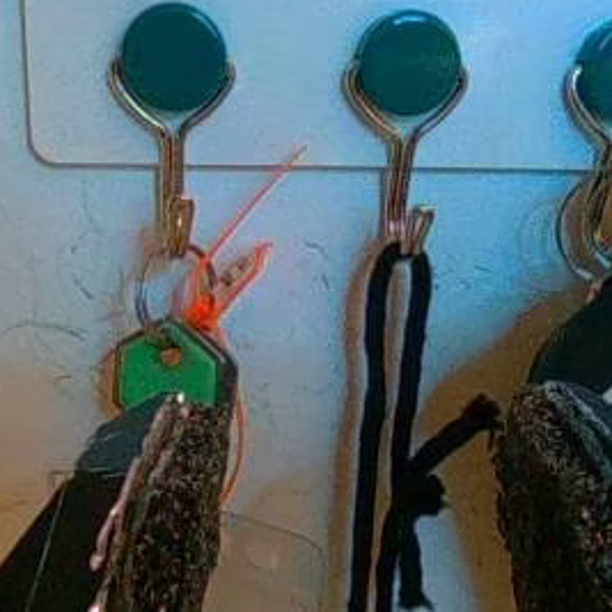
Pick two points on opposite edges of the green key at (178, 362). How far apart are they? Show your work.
True size: about 1.7 cm
Endpoints: (116, 366), (230, 359)
Size in pixels = sqrt((230 - 116)^2 + (366 - 359)^2) = 114 px
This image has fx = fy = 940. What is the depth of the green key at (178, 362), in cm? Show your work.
Distance from the camera = focal length * true size / size in pixels = 940 * 1.7 / 114 = 14.0 cm
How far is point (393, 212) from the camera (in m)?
0.139
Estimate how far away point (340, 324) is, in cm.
14.3
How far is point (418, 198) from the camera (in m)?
0.139
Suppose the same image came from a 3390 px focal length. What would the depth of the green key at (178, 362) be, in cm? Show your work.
Distance from the camera = focal length * true size / size in pixels = 3390 * 1.7 / 114 = 50.6 cm
